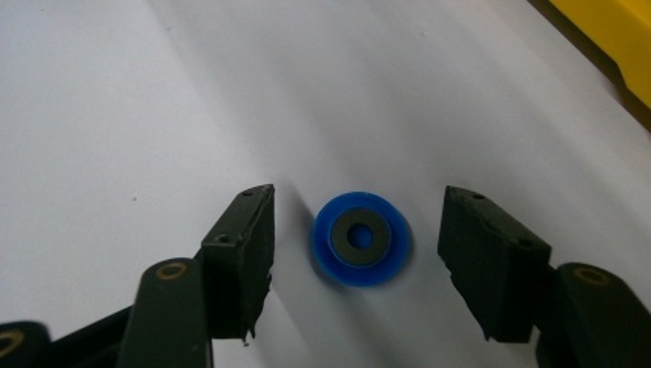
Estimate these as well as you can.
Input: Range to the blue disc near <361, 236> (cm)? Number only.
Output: 10.4
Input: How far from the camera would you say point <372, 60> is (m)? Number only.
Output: 0.131
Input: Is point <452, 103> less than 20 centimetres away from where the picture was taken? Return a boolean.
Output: True
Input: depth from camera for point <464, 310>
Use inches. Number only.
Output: 4.0
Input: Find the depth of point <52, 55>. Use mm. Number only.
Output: 136
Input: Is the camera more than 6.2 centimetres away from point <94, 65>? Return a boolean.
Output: True
